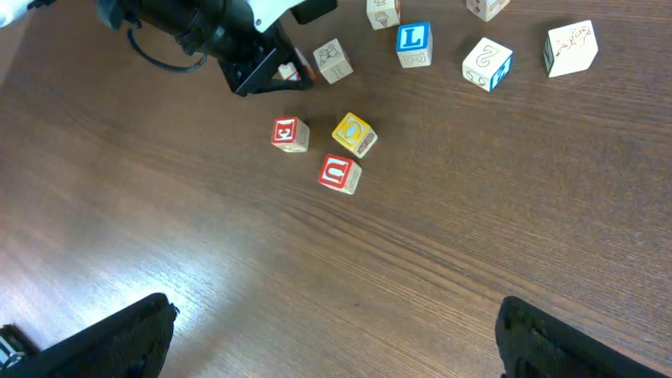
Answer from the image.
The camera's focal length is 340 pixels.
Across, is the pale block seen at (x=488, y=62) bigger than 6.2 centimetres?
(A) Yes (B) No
B
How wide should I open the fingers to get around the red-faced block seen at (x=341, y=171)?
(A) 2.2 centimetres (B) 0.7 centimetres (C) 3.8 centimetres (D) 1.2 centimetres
C
